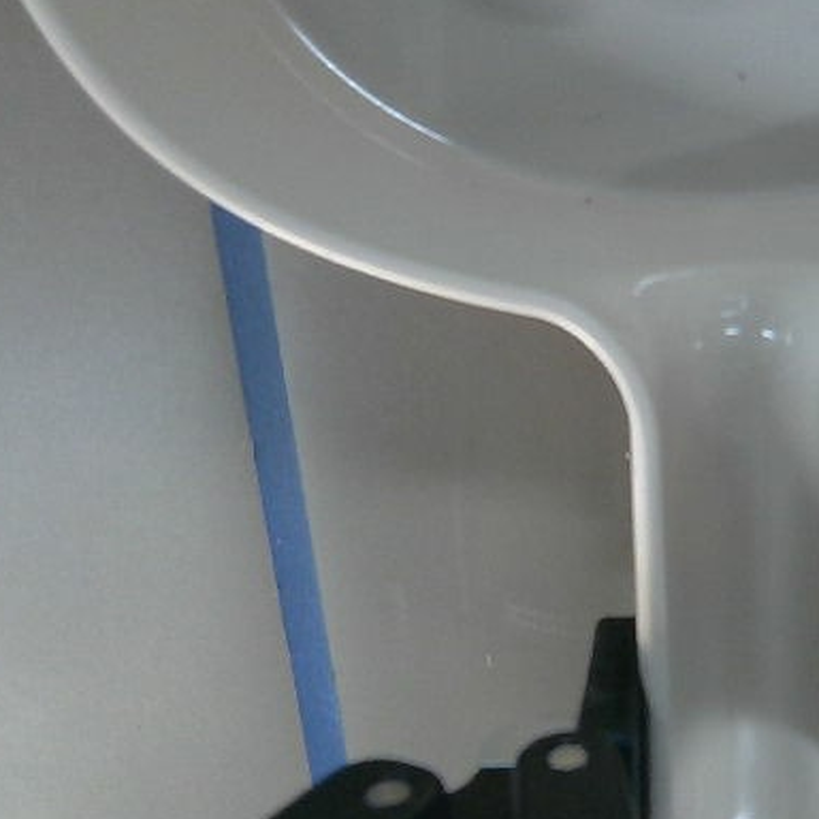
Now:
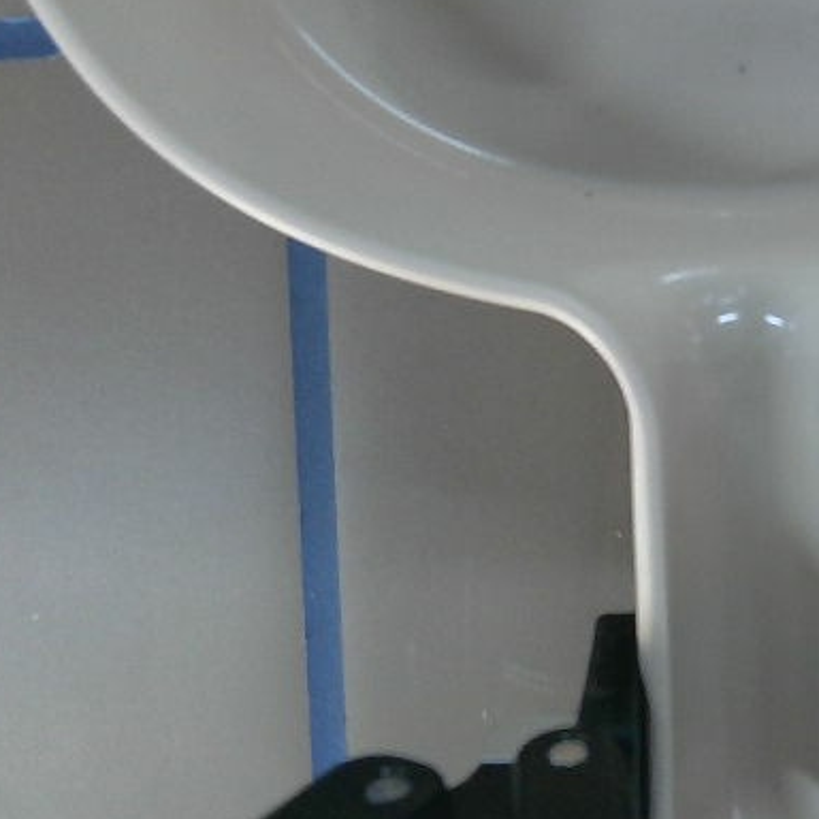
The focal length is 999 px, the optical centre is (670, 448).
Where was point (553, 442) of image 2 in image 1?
[542, 359]
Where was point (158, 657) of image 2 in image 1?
[114, 620]
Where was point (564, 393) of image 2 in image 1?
hidden
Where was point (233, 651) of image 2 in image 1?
[198, 608]
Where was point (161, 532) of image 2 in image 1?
[97, 483]
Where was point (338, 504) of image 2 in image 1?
[298, 441]
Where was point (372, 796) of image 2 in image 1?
on the gripper
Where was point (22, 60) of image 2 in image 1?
out of view
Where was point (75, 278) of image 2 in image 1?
out of view
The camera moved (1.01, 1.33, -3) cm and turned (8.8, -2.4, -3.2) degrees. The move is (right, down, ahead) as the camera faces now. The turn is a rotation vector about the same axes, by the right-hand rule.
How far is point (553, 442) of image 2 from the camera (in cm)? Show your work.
Same point in image 1: (542, 359)
Lens distortion: small
Without the rotation = (542, 359) rotated by (-8.8, 2.4, 3.2) degrees = (585, 507)
Parallax in y = 507 - 442 = 65 px
Pixels from centre = 507 - 448 = 59 px
Depth = (focal length · move down - pixels from centre · move ahead) / parallax = (999 · 1.33 - 59 · (-3)) / 65 = (1328.67 - (-177)) / 65 = 1505.67 / 65 = 23.2 cm
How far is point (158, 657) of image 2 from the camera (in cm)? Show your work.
Same point in image 1: (114, 620)
Lens distortion: small
Without the rotation = (114, 620) rotated by (-8.8, 2.4, 3.2) degrees = (136, 746)
Parallax in y = 746 - 657 = 89 px
Pixels from centre = 746 - 448 = 298 px
Depth = (focal length · move down - pixels from centre · move ahead) / parallax = (999 · 1.33 - 298 · (-3)) / 89 = (1328.67 - (-894)) / 89 = 2222.67 / 89 = 25.0 cm
